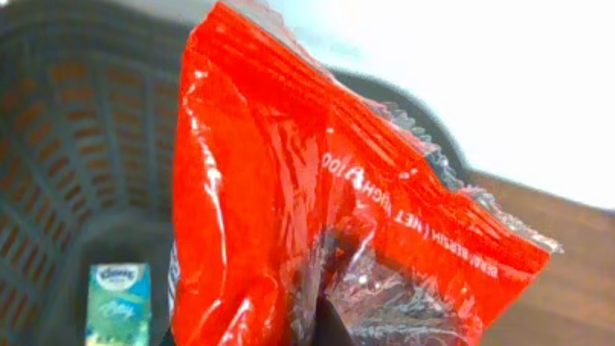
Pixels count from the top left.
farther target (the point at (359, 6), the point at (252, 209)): The point at (359, 6)
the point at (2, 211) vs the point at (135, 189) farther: The point at (135, 189)
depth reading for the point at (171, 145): 37.3 centimeters
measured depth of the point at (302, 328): 8.3 centimeters
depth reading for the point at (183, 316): 7.4 centimeters
